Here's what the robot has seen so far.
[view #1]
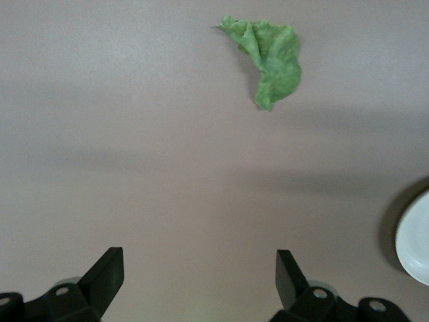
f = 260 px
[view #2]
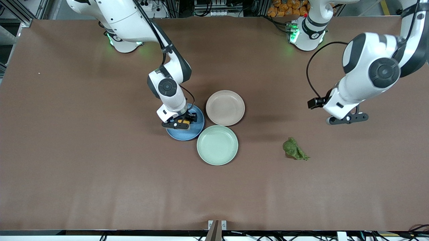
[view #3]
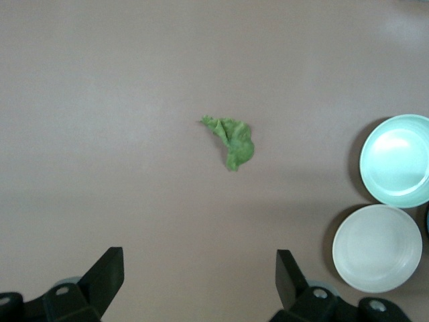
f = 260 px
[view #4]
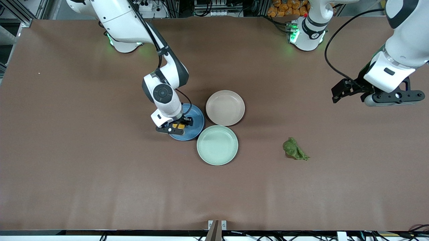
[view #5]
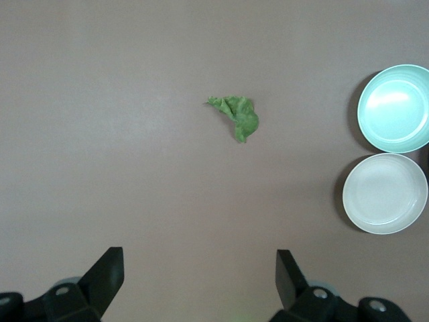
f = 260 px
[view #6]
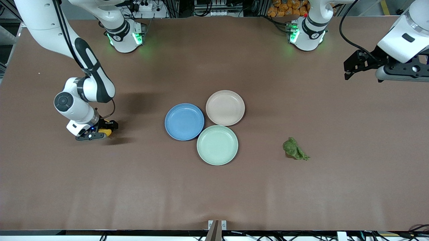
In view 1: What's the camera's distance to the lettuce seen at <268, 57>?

approximately 12.8 in

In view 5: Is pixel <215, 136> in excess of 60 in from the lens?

no

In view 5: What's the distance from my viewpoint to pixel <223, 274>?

approximately 26.7 in

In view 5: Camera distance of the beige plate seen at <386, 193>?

approximately 24.8 in

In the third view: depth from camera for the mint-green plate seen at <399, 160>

approximately 22.3 in

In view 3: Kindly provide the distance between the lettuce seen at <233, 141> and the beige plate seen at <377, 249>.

approximately 16.2 in

